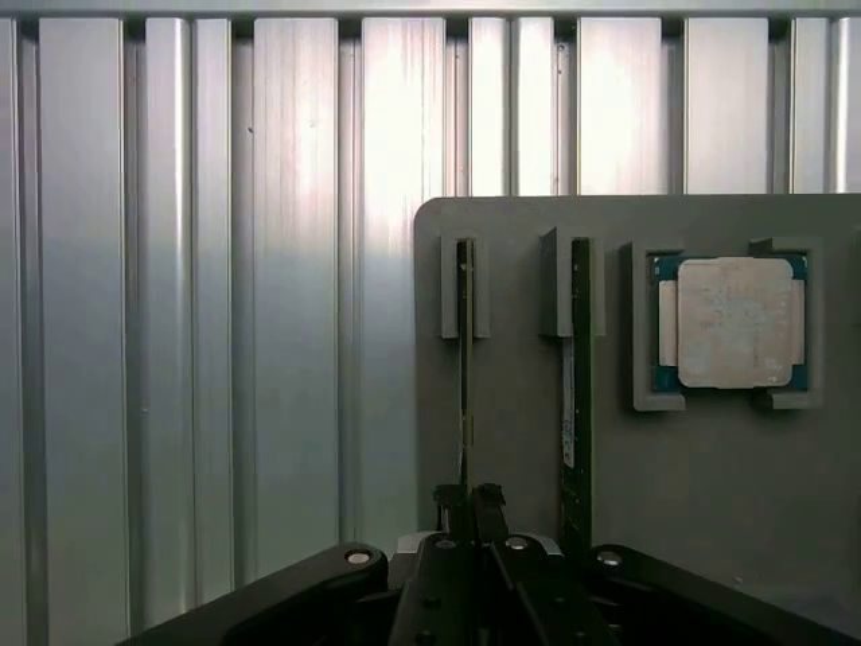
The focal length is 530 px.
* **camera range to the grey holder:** 7.4 inches
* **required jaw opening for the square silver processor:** 1.6 inches
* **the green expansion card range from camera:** 6.7 inches
